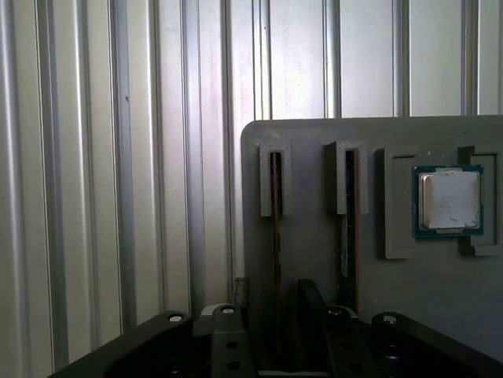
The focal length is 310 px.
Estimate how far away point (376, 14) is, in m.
0.171
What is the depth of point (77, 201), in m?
0.172
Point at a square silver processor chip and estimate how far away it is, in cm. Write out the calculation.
Position in the image: (449, 190)
Edges: (448, 168), (450, 231)
Apparent size = √((450 − 448)² + (231 − 168)²) = 63 px
Real size ≈ 3.2 cm
Depth = focal length × real size ÷ apparent size = 310 × 3.2 ÷ 63 = 15.7 cm
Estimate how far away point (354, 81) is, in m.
0.172
